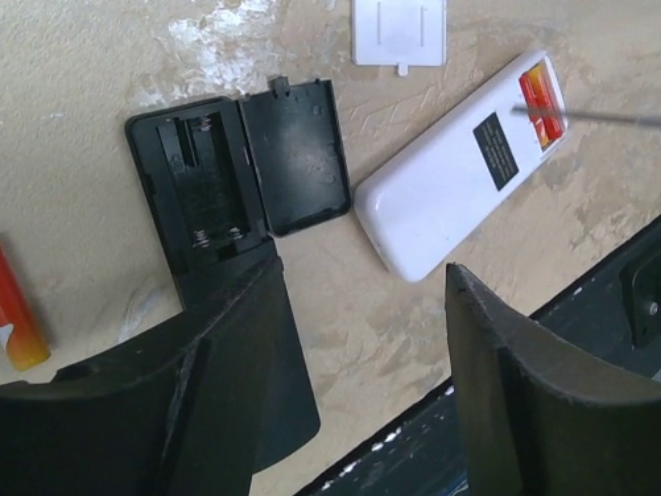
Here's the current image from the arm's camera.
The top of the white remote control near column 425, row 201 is 2 cm above the table.
